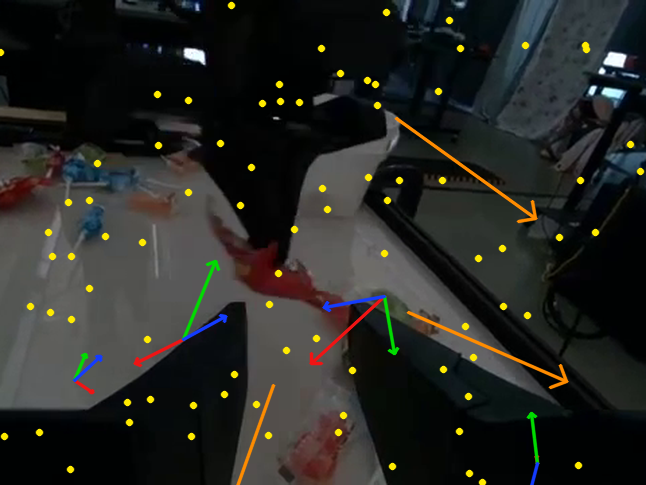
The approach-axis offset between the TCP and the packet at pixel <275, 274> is 128 mm.
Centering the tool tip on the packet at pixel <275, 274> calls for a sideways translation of 3 mm to the left.
